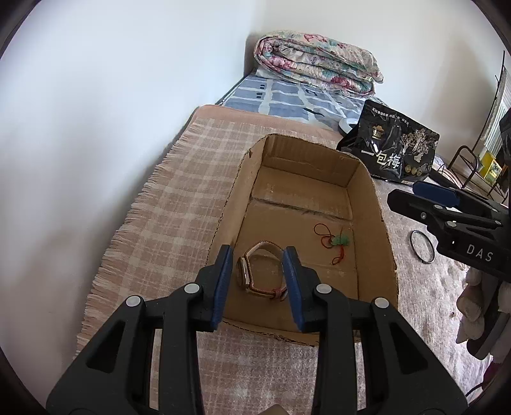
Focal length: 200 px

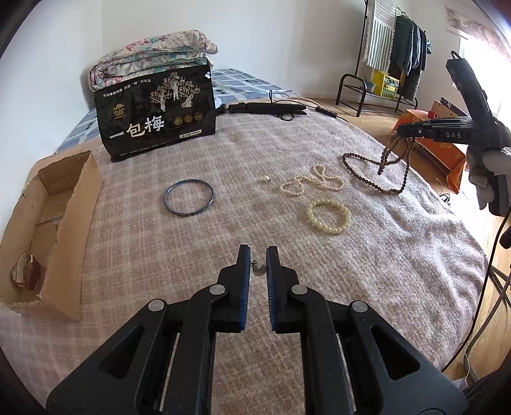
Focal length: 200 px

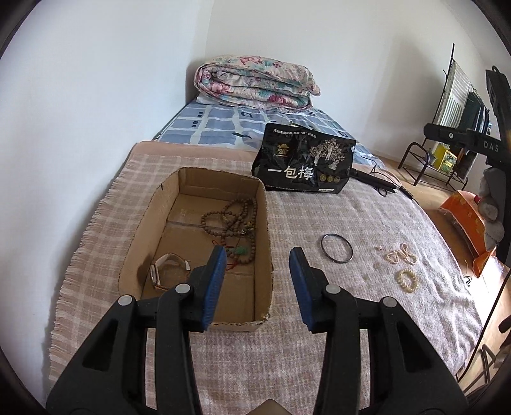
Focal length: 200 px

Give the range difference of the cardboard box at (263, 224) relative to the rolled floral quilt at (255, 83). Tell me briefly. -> Close to -68.3 centimeters.
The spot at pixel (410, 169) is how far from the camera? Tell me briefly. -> 176.9 centimeters from the camera.
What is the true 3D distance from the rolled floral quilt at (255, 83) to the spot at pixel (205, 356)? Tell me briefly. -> Approximately 117.6 centimeters.
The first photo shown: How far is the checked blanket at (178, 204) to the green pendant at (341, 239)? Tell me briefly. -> approx 22.4 centimeters
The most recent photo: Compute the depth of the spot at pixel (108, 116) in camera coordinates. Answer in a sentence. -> It's roughly 31.1 centimeters from the lens.
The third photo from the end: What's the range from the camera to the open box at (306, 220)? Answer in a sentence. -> Its depth is about 25.8 centimeters.
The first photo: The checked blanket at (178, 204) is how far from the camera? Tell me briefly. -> Roughly 25.4 centimeters from the viewpoint.
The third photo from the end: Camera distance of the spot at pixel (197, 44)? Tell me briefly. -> Looks like 32.5 centimeters.
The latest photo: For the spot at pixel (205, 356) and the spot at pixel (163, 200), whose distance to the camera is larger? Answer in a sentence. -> My answer is the spot at pixel (163, 200).
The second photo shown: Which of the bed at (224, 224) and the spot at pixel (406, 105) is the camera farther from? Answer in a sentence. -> The spot at pixel (406, 105) is further away.
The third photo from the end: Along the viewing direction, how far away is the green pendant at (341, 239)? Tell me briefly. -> 24.0 centimeters, roughly.
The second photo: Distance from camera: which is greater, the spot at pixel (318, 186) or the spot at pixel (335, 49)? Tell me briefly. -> Looks like the spot at pixel (335, 49).
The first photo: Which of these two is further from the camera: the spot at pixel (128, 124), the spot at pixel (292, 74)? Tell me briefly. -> Farther: the spot at pixel (292, 74)
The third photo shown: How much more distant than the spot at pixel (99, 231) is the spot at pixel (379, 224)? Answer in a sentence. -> The spot at pixel (379, 224) is 16.0 centimeters farther back.
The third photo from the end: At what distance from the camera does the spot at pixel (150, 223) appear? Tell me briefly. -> 22.5 centimeters or so.
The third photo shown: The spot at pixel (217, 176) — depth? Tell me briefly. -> Roughly 36.1 centimeters from the viewpoint.
